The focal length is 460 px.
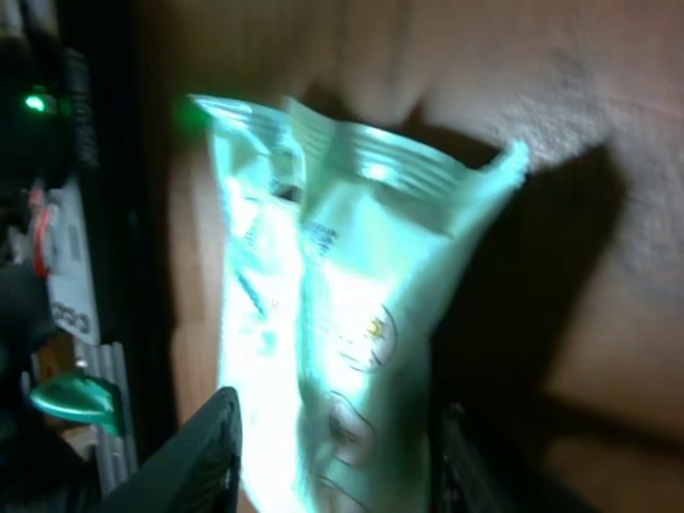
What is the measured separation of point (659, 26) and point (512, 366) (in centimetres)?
6.1

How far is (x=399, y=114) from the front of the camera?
0.101m

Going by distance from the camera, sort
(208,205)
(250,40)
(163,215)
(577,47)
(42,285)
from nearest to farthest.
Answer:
1. (577,47)
2. (250,40)
3. (208,205)
4. (163,215)
5. (42,285)

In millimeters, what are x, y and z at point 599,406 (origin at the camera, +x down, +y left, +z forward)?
(26, -44, 81)

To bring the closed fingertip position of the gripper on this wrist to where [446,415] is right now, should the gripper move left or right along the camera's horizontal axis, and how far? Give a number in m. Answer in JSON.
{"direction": "right", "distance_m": 0.021}

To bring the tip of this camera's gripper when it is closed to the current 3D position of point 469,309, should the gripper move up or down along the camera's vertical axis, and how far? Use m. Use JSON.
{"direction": "up", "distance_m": 0.023}

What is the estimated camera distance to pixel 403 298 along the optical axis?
3.17 inches

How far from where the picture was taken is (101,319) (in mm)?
190

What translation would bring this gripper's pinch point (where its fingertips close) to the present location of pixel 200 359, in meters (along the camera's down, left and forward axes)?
(0.008, 0.055, 0.094)

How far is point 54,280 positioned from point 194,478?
19.6 centimetres

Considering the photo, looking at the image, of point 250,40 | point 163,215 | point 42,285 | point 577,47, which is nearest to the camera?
point 577,47

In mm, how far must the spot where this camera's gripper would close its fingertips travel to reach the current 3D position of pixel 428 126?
65

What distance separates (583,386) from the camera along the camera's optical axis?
0.083m

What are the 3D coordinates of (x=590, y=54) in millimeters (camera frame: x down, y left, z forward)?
(-32, -39, 74)

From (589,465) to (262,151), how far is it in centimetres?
9.5

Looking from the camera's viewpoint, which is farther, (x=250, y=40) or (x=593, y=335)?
(x=250, y=40)

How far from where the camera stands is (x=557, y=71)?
7.8 centimetres

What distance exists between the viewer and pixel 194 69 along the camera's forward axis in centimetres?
15.9

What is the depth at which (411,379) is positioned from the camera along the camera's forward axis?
8.7 cm

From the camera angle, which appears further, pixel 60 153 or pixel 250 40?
pixel 60 153

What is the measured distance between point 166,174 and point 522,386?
0.155 meters

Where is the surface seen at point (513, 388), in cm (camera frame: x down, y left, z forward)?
(2.6, -3.4, 9.2)

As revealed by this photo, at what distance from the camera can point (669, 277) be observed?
0.233 ft

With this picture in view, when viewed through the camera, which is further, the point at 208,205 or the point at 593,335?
the point at 208,205

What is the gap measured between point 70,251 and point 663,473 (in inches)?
8.35

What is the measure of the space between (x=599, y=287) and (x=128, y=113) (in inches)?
7.37

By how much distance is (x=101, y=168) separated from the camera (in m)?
0.185
